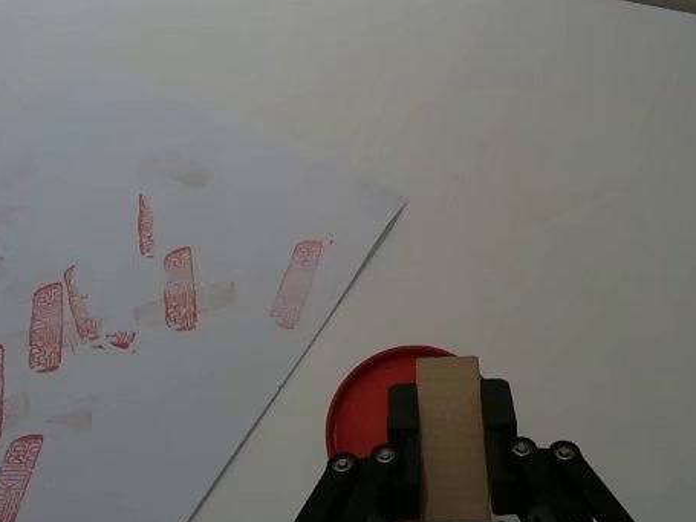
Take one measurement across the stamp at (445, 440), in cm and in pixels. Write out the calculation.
Actual size: about 1.6 cm
Endpoints: (421, 441), (484, 439)
Size in the image = sqrt((484 - 421)^2 + (441 - 439)^2) = 63 px
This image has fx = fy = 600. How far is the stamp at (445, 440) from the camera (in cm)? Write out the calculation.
Distance from the camera = focal length * actual size / size in the image = 600 * 1.6 / 63 = 15.2 cm
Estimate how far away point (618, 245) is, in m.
0.277
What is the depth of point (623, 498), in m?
0.218
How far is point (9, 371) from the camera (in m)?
0.240
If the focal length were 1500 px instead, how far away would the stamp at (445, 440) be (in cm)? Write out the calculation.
Distance from the camera = focal length * actual size / size in the image = 1500 * 1.6 / 63 = 38.1 cm
